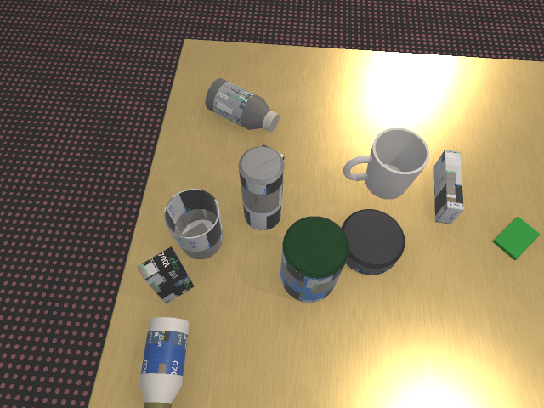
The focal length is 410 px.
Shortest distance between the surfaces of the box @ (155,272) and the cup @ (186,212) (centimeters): 2.0
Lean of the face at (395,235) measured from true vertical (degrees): 90
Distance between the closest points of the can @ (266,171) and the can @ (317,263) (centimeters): 4.6
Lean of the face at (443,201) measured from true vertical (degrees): 1
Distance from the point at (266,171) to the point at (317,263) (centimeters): 11.8
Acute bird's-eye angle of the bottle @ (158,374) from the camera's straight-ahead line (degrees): 1
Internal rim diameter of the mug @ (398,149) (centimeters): 6.8
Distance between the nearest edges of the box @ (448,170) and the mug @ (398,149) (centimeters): 3.6
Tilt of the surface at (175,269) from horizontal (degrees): 90
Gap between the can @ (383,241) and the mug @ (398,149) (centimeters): 3.6
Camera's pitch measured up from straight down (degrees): 28
